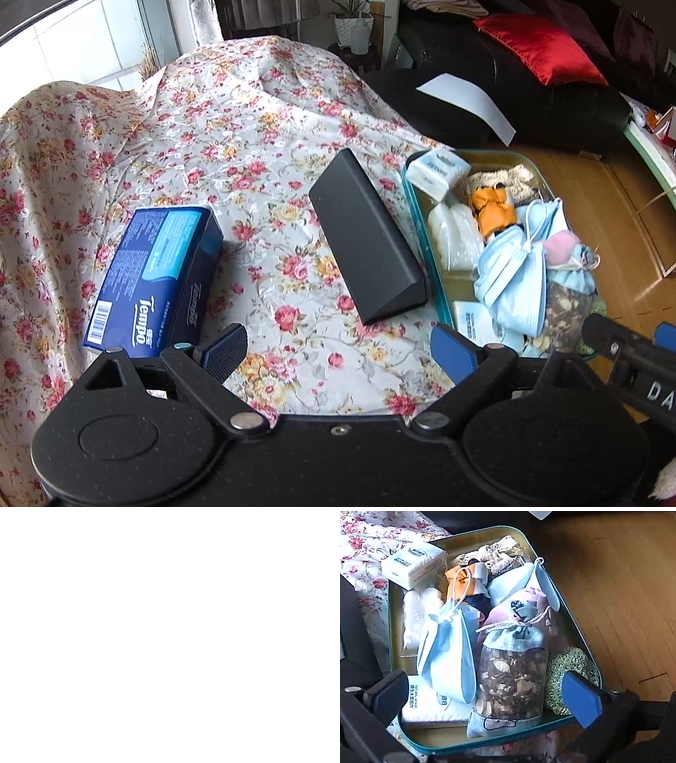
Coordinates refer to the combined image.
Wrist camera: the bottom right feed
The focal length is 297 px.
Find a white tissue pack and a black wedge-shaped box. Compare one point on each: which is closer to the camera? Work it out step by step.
White tissue pack: pixel (414, 565), depth ≈ 35.4 cm
Black wedge-shaped box: pixel (343, 627), depth ≈ 27.2 cm
Comparison: 27.2 < 35.4
Closer: black wedge-shaped box
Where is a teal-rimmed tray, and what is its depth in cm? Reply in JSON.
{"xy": [566, 628], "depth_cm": 31.0}
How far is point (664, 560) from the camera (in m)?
0.933
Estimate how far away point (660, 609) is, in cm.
79.4
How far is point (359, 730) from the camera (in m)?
0.064
